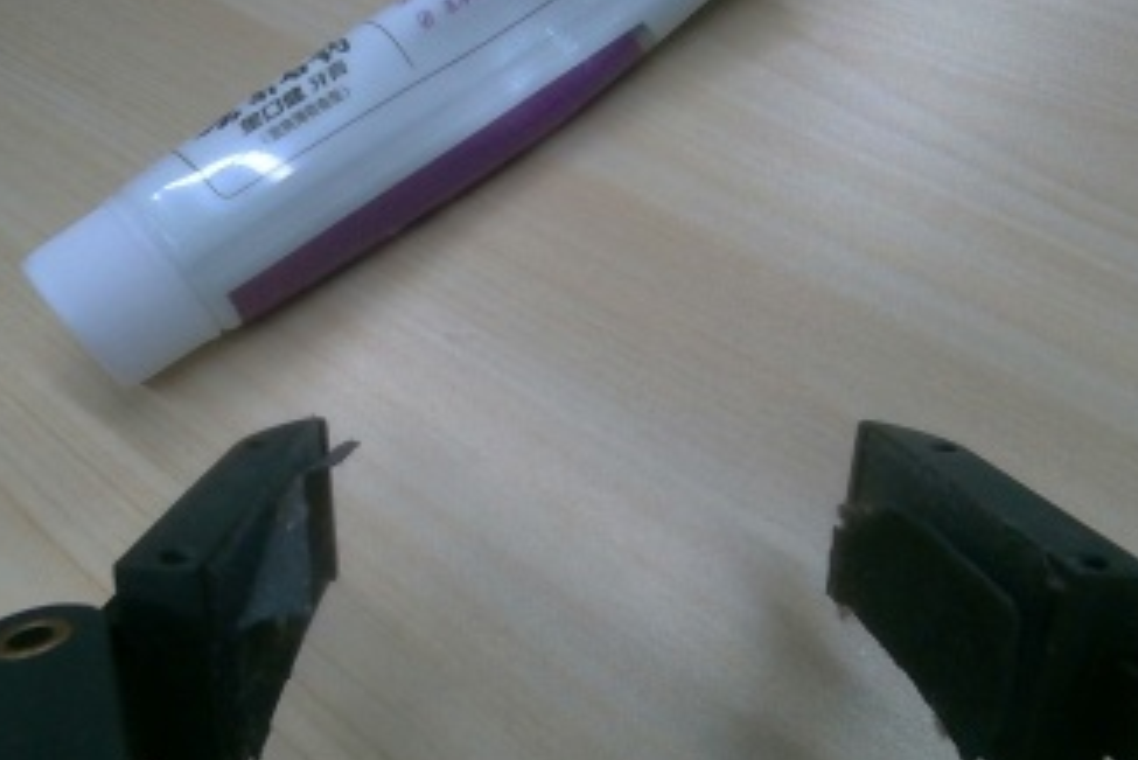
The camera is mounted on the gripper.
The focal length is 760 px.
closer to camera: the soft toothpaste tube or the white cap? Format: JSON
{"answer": "white cap"}
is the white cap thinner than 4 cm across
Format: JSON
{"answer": true}
